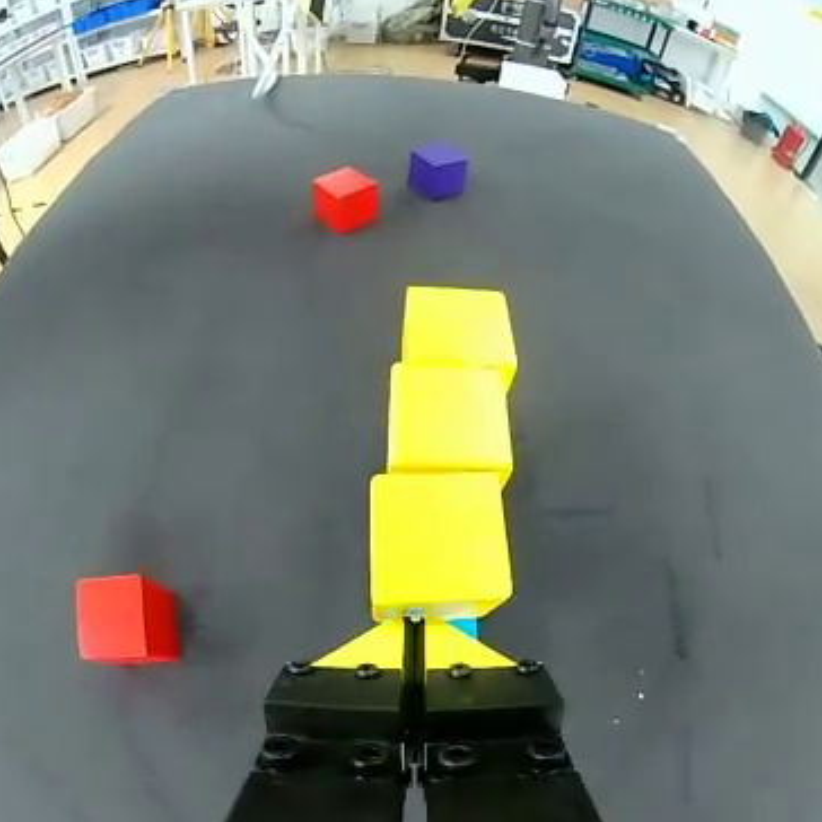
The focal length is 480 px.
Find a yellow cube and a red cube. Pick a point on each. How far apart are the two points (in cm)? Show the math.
Yellow cube: pixel (441, 536), depth ~ 10.3 cm
Red cube: pixel (125, 610), depth ~ 13.4 cm
Offset in the image plane ~ 11.5 cm
Depth offset = 13.4 - 10.3 = 3.1 cm
Total distance = sqrt(offset in the image plane**2 + depth offset**2) = sqrt(11.5**2 + 3.1**2) = 11.9 cm
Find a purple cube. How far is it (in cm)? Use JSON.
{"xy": [441, 168], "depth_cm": 28.8}
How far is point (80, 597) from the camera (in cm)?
13.3
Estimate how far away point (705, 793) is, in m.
0.140
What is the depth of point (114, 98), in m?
2.297
